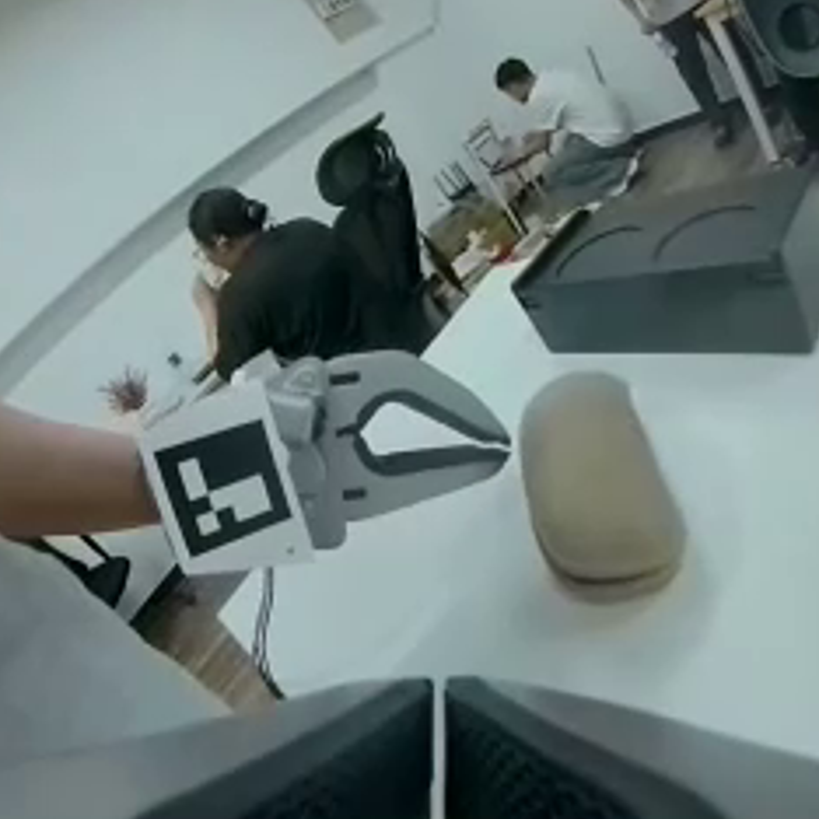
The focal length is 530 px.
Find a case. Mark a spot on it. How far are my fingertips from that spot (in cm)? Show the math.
Where the fingertips would meet: at (393, 663), depth ≈ 10.7 cm
Case: at (607, 470), depth ≈ 26.0 cm
Forward = object depth − fingertip depth = 26.0 − 10.7 = 15.3 cm
Right of the fingertips ≈ 9.9 cm
Down from the fingertips ≈ -2.4 cm
Distance = √(forward² + right² + down²) = √(15.3² + 9.9² + (-2.4)²) = 18.4 cm
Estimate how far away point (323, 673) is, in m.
0.336
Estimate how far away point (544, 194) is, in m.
2.700
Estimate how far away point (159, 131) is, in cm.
218.2
